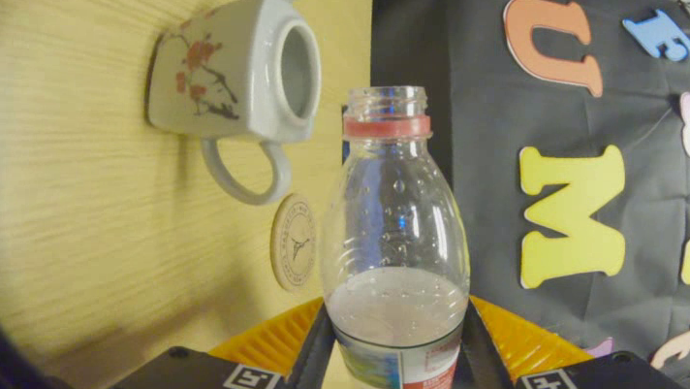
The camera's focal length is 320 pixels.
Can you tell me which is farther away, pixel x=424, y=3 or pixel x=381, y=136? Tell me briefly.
Farther: pixel x=424, y=3

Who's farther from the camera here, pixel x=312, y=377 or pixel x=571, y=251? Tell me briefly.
Probably pixel x=571, y=251.

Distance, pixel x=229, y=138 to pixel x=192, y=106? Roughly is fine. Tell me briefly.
Straight line: 18 mm.

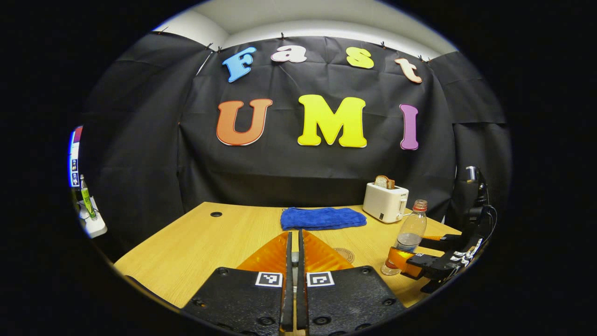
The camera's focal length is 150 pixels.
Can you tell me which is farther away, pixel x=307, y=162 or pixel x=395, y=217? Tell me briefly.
Farther: pixel x=307, y=162

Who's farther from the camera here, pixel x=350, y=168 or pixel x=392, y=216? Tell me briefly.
Probably pixel x=350, y=168.

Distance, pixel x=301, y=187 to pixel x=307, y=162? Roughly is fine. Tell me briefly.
Straight line: 136 mm.

